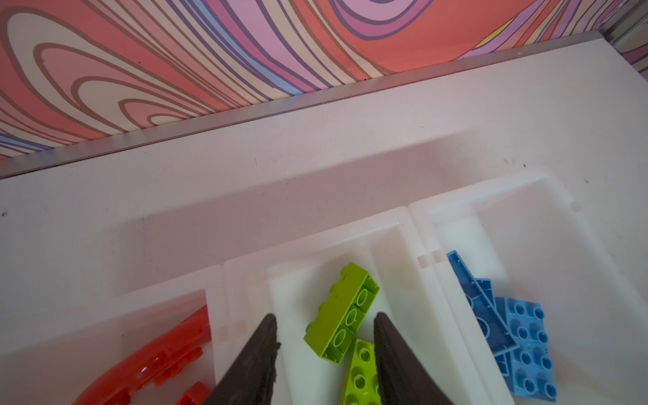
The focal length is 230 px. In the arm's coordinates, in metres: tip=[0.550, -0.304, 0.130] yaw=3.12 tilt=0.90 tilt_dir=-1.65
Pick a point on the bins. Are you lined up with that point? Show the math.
Bins: at (414, 238)
Going straight down, the gripper lands at: (316, 321)
Gap right in the picture ≈ 0.059 m
Gap up in the picture ≈ 0.045 m
Picture right, in the arm's axes = (cos(yaw), sin(yaw)) = (cos(3.12), sin(3.12)) = (-1.000, 0.022)
Picture up, in the arm's axes = (-sin(yaw), cos(yaw)) = (-0.022, -1.000)
Move = gap right × picture right + gap up × picture up = 0.059 × (-1.000, 0.022) + 0.045 × (-0.022, -1.000) = (-0.060, -0.044) m
Target = tip + move = (0.550, -0.304) + (-0.060, -0.044) = (0.490, -0.348) m
Distance to move = √((-0.060)² + (-0.044)²) = 0.074 m
Lined up (within 0.02 m)? 0.074 ≥ 0.02, so no
